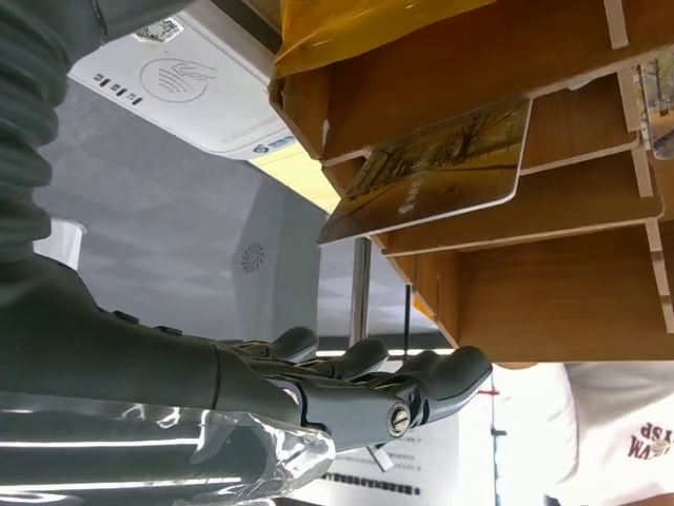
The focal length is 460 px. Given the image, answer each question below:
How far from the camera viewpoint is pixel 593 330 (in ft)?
0.698

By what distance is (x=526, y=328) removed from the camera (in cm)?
23.1

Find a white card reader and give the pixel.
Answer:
[182, 80]

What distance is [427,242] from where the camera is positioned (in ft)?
0.614

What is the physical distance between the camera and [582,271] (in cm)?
22.4

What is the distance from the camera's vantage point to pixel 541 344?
0.734 feet

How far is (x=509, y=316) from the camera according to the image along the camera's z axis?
238 mm
